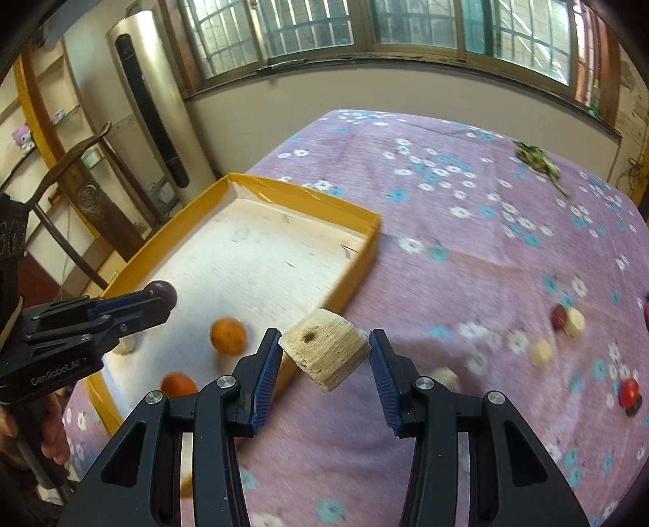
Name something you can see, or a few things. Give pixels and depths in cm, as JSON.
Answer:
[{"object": "purple tablecloth", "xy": [467, 251], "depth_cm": 22.6}]

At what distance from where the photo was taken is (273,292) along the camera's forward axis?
23.3 centimetres

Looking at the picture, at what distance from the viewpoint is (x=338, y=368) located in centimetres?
9.5

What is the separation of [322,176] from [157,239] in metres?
0.245

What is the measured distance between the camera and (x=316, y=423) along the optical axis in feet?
0.518

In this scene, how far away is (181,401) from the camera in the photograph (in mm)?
66

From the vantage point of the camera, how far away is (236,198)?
336 millimetres

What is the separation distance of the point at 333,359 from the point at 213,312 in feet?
0.571

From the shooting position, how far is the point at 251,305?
0.227 metres

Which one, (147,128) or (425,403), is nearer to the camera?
(425,403)

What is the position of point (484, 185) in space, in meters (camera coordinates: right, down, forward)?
(0.236, -0.123, 0.291)

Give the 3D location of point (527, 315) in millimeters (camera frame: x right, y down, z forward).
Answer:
(187, 42, 168)

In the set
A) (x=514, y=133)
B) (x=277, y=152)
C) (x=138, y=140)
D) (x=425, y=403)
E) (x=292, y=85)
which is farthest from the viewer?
(x=138, y=140)

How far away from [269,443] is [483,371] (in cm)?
16.8

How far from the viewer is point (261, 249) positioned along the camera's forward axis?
26.8 centimetres

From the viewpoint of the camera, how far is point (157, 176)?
60.82 inches

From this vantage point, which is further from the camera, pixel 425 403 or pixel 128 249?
pixel 128 249

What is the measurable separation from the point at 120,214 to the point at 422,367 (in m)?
0.977
